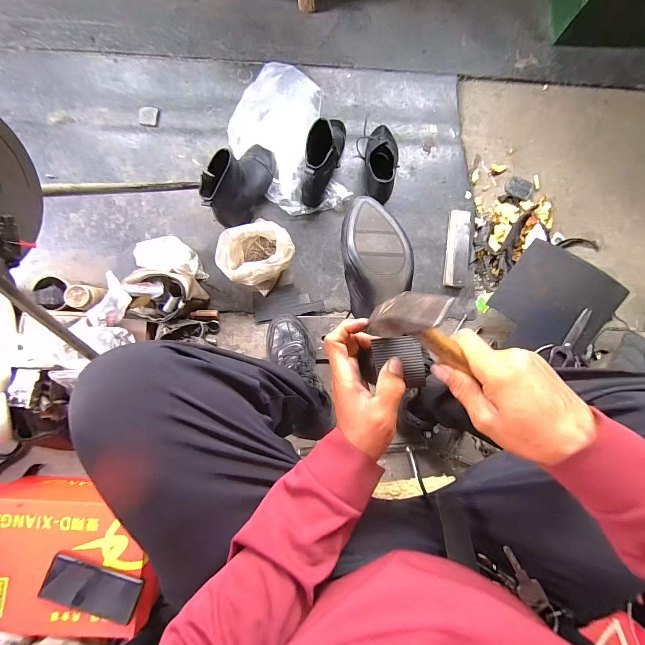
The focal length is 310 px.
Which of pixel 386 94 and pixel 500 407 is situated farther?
pixel 386 94

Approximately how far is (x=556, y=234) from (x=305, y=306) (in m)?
0.646

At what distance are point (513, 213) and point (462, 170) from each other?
0.536 ft

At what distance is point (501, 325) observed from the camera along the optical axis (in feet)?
2.361

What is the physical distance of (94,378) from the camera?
26.5 centimetres

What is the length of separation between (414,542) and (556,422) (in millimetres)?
198

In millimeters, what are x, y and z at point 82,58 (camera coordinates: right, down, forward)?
(-539, -593, 696)

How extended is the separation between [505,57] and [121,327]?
107.6 centimetres

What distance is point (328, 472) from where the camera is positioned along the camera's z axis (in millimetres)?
301

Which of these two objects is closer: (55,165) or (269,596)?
(269,596)

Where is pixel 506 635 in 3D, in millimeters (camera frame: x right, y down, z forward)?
(123, 208, 206)

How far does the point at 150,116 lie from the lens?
2.322 feet

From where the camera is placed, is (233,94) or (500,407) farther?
(233,94)

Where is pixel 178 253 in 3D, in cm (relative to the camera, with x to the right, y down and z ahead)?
(-30.3, -14.4, 65.2)

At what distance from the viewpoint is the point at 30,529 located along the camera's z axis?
0.530 meters

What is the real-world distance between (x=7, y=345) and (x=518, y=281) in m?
1.048

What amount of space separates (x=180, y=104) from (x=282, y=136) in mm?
271

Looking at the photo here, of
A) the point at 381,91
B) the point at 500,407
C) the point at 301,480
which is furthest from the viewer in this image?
the point at 381,91

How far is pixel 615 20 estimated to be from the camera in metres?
0.725

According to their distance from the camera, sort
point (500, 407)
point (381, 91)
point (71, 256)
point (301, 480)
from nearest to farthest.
point (500, 407)
point (301, 480)
point (71, 256)
point (381, 91)

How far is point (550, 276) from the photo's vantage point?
2.174 ft

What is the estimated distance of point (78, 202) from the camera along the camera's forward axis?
687 mm

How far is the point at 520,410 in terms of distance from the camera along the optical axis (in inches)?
9.58
